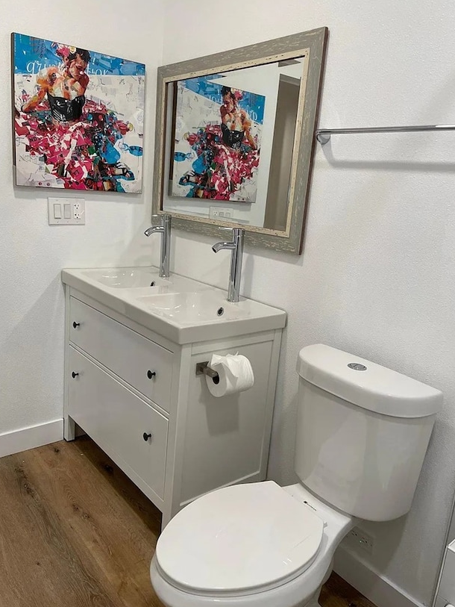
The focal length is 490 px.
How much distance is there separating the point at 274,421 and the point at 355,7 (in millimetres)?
1415

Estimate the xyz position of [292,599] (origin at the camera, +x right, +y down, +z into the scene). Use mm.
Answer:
(150, 680, 1123)

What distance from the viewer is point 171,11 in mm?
2203

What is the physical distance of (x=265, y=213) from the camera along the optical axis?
1833 millimetres

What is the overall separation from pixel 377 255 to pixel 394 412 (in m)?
0.48

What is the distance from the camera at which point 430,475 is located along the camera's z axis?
1.40m

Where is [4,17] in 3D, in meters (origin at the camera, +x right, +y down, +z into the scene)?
(-0.83, -1.07, 1.83)

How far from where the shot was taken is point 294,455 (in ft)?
5.41

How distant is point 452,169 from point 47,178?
1.55m

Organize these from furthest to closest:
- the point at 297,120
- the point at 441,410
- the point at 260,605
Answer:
the point at 297,120 > the point at 441,410 > the point at 260,605

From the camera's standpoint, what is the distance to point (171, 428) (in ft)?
5.20

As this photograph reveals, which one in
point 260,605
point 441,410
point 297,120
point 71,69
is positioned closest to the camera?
point 260,605

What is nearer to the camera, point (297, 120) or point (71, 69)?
point (297, 120)

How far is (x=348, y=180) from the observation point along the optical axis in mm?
1539

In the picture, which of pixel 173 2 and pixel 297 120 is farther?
pixel 173 2

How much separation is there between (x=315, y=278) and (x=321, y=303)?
0.09 meters

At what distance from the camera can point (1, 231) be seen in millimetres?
1983

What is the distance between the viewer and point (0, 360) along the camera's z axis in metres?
2.10

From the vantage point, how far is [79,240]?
2.21 metres

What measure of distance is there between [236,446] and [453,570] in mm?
793

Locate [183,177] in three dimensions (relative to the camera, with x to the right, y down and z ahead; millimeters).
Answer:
(-201, -571, 2213)

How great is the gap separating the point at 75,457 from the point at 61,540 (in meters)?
0.53

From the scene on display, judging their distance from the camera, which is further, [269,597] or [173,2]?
[173,2]
